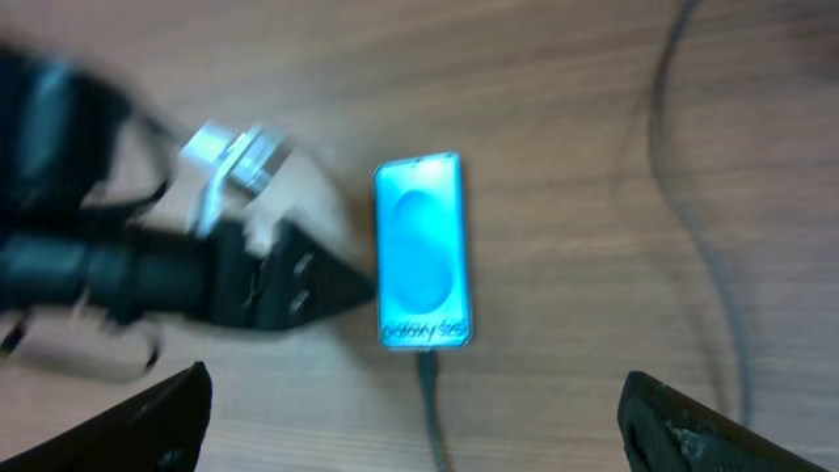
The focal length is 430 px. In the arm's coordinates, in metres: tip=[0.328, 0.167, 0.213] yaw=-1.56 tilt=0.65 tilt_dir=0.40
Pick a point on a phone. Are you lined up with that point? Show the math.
Phone: pixel (421, 215)
Where the gripper would land if it went straight down: (503, 333)
Offset right in the image ≈ -0.060 m
Offset up in the image ≈ 0.089 m
Image right, in the arm's axes = (cos(yaw), sin(yaw)) = (cos(-1.56), sin(-1.56)) = (0.011, -1.000)
Image up, in the arm's axes = (-sin(yaw), cos(yaw)) = (1.000, 0.011)
Move = offset right × image right + offset up × image up = -0.060 × (0.011, -1.000) + 0.089 × (1.000, 0.011) = (0.088, 0.061) m
Target = tip + move = (0.328, 0.167) + (0.088, 0.061) = (0.416, 0.228) m
Length of the move = √(0.088² + 0.061²) = 0.107 m
Lined up (within 0.02 m)? 0.107 ≥ 0.02, so no
